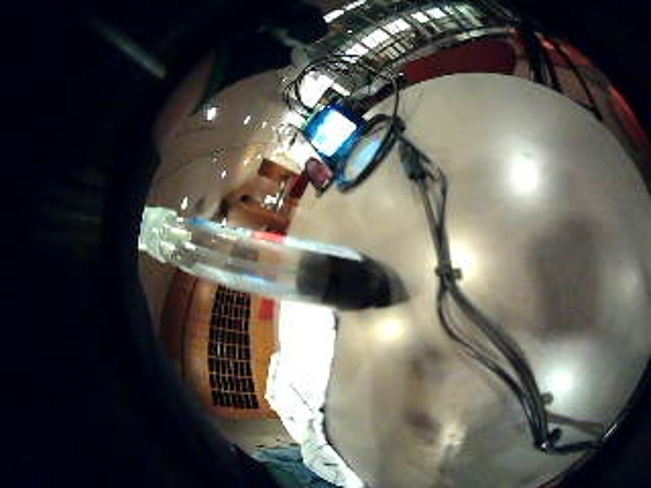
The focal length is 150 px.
Prompt: Estimate the true distance between the surface at (387, 293) and the surface at (265, 271). Report lengths in meters. Round it. Answer in JSON.
Response: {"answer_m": 0.09}

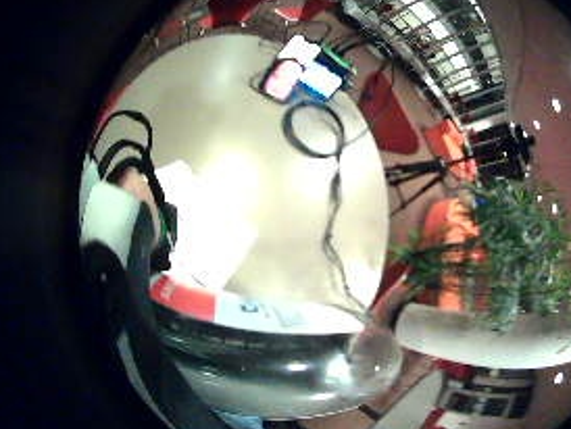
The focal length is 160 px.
Prompt: Estimate the true distance between the surface at (207, 130) and the surface at (421, 88). Report lengths in meters. Round it. Answer in JSON.
Response: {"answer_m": 5.02}

